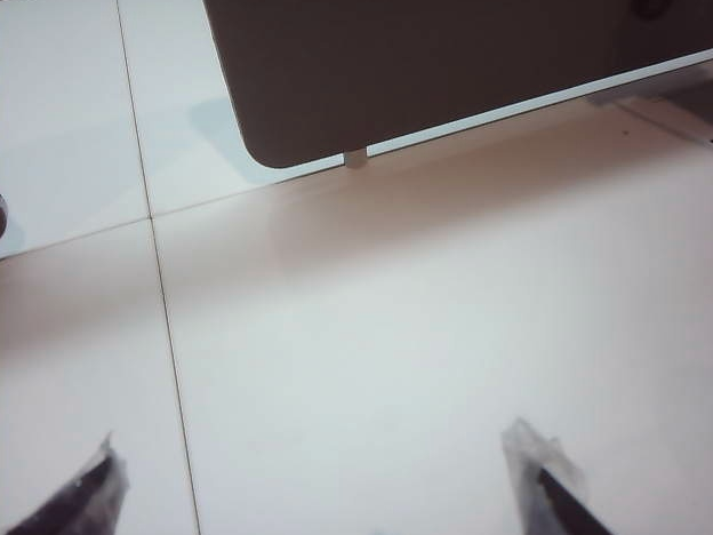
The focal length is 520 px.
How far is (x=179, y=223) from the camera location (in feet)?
1.552

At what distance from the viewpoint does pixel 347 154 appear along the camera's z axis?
1.657ft

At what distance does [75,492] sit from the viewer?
86 millimetres

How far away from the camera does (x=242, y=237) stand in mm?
455

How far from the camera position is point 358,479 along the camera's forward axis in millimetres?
305

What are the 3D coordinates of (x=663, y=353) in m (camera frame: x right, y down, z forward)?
(0.204, 0.057, 0.343)

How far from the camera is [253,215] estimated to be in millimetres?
474

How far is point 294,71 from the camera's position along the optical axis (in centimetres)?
41.8

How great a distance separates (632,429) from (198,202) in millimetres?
396

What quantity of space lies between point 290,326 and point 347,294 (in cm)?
5.1

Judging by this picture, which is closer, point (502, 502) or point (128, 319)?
point (502, 502)

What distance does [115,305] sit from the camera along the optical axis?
16.24 inches

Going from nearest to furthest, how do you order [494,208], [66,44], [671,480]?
[671,480] → [494,208] → [66,44]

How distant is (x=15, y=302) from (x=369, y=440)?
311 mm

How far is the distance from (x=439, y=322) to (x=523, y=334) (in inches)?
2.33

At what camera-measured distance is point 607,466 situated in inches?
11.71

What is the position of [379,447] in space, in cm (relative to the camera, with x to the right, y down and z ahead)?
(1.4, 11.0, 31.7)

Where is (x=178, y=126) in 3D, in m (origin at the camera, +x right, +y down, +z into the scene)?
(-0.199, -0.158, 0.587)

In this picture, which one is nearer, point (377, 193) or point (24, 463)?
point (24, 463)

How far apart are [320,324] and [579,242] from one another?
21.9 centimetres

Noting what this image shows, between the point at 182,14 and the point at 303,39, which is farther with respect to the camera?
the point at 182,14

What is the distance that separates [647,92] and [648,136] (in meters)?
0.086

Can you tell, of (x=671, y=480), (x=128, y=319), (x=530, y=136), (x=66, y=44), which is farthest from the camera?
(x=66, y=44)
